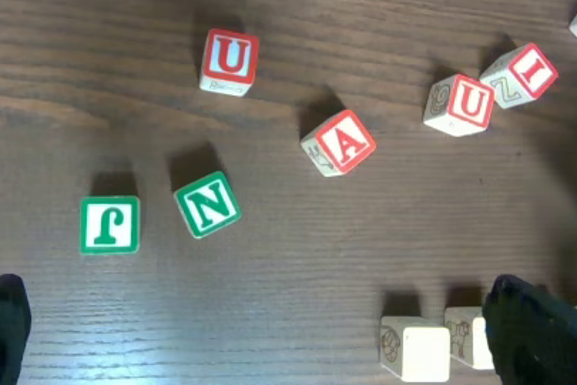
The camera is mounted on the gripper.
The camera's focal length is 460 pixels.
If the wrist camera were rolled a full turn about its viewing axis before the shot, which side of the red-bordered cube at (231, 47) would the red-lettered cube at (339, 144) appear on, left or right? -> right
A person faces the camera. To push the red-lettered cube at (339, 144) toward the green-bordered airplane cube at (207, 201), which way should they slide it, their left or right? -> right
